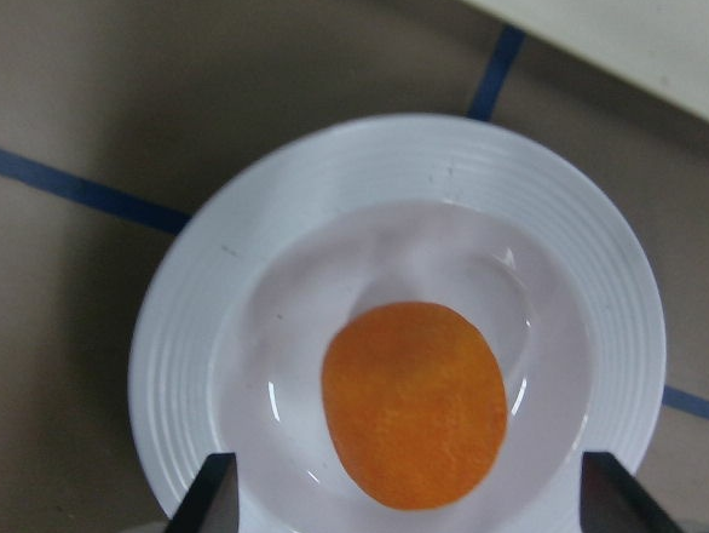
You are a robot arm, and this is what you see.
What's the depth to the spot at pixel (652, 142)? 9.8 in
How far back from the lens is the spot at pixel (413, 35)? 9.0 in
Please compute the straight-line distance between the spot at pixel (17, 287) and the spot at pixel (652, 142). 11.1 in
distance camera the spot at pixel (328, 276) 9.2 in
